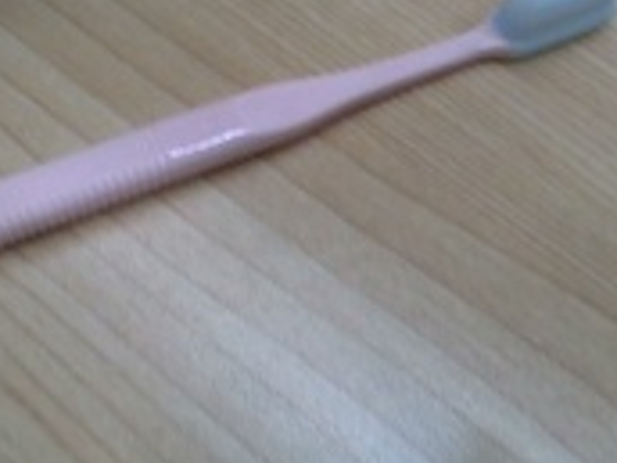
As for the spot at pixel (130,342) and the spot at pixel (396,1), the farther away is the spot at pixel (396,1).
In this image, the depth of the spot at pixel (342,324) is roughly 14 cm.
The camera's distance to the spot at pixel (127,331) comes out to 14 cm.
